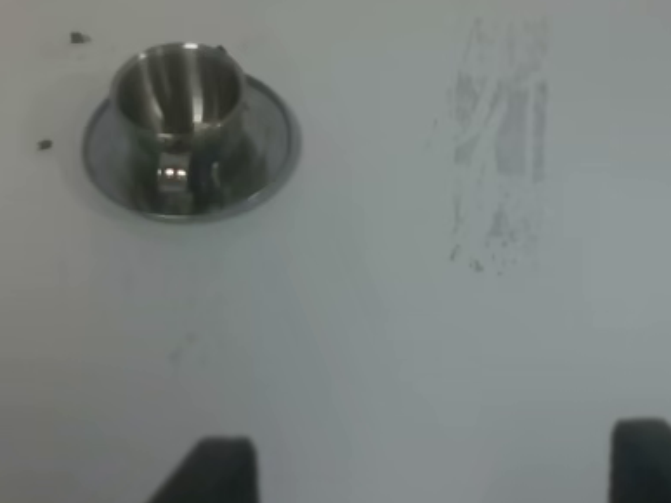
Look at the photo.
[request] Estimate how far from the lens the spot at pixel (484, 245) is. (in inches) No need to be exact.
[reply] Somewhere near 17 in.
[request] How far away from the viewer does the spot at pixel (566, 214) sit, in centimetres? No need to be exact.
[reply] Looks like 45 cm.
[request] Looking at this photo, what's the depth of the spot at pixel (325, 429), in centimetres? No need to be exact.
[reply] It's roughly 39 cm from the lens.
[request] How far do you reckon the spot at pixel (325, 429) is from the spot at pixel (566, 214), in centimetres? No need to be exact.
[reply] approx 15 cm
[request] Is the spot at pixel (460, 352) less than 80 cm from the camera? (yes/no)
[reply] Yes
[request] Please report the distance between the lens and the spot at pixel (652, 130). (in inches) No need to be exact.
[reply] 19 in from the camera.
